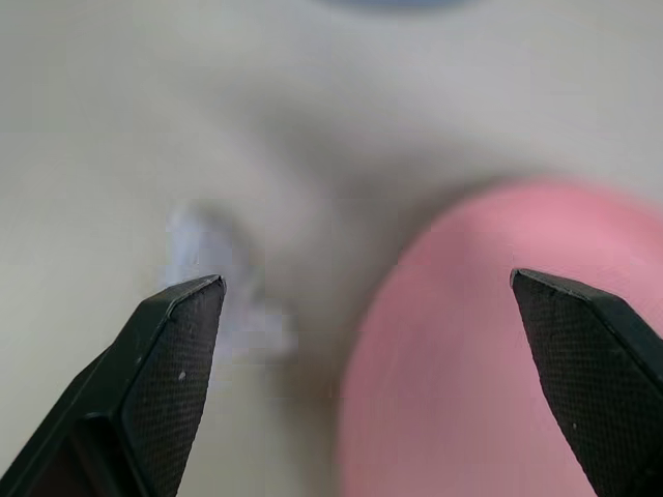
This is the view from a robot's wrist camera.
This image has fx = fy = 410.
In three-dimensional space, how far apart are point 166,381 and point 224,220 in centimeters? Digits only.
=> 10.5
Estimate the distance that separates point 243,265 and point 565,241. Answer in centimeters. Digits only.
=> 14.6
how far away is point 224,220 from the camera in this shot
Answer in centimeters. Digits only.
=> 16.6
how far apart point 166,412 and point 276,242
Answer in centimeters. Digits only.
=> 10.5
distance from camera to point 144,382 in centimeters? Digits only.
=> 6.1
I'm trying to figure out if point 166,381 or point 243,265 is closer to the camera. Which?
=> point 166,381
Could you figure out which of point 166,412 and point 276,242 is farther away?
=> point 276,242
